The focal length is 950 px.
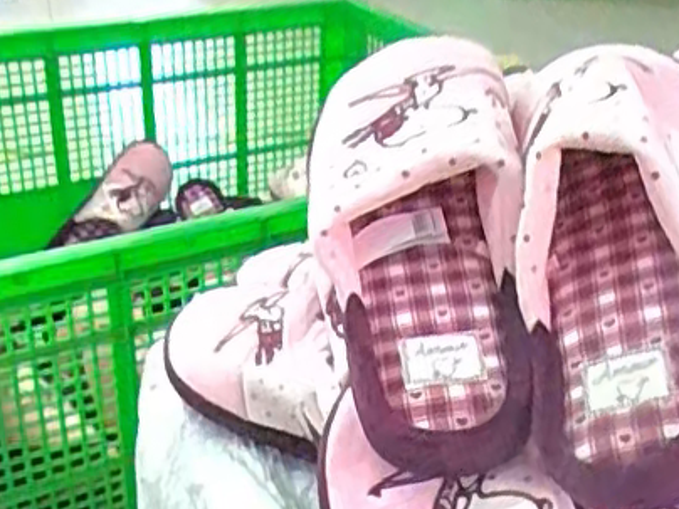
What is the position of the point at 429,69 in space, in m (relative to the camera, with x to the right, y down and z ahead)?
(0.044, -0.091, 0.470)

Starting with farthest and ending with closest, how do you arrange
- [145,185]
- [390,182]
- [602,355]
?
[145,185] > [390,182] > [602,355]

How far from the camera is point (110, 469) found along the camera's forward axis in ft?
2.96

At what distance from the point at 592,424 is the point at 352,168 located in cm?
15.5

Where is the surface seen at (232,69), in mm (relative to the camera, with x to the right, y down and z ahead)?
(-174, -301, 1556)

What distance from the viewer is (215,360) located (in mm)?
577

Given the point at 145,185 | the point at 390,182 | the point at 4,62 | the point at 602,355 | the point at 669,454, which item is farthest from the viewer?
the point at 145,185

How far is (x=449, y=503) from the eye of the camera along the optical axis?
1.256 feet

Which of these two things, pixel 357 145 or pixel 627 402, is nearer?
pixel 627 402

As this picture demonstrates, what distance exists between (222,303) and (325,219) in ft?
0.75

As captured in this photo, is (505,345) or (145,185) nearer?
(505,345)

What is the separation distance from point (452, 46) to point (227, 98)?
119.7cm

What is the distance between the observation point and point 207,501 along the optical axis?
0.55 m

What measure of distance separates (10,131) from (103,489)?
2.108 ft

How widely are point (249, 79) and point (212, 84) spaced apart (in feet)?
0.20

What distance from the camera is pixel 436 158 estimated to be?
40.4cm

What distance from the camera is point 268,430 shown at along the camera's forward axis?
0.57 meters

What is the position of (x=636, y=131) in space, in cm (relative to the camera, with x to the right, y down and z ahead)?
(11.4, -4.7, 36.4)

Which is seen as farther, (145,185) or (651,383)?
(145,185)

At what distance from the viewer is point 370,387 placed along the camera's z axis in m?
0.39

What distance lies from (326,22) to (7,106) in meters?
0.53

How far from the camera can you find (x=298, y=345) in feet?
1.76

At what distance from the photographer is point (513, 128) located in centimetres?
43.3
